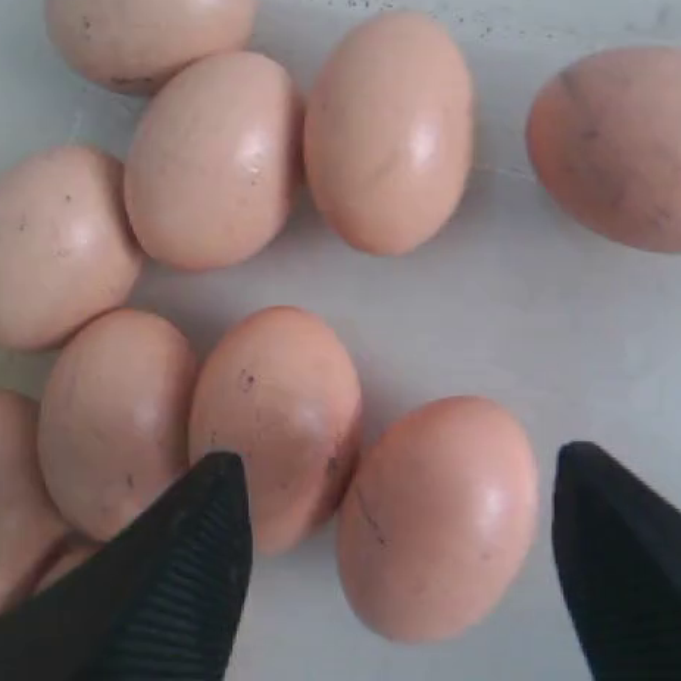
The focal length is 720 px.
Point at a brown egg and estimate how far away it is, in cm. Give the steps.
Pixel: (659, 147)
Endpoints: (664, 47), (664, 252)
Span in the image = 252 - 47 = 205 px
Real span ≈ 4.3 cm
Distance = focal length * real span / span in the image = 720 * 4.3 / 205 = 15.1 cm
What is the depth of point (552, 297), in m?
0.196
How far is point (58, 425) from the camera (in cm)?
17.9
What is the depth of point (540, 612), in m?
0.195
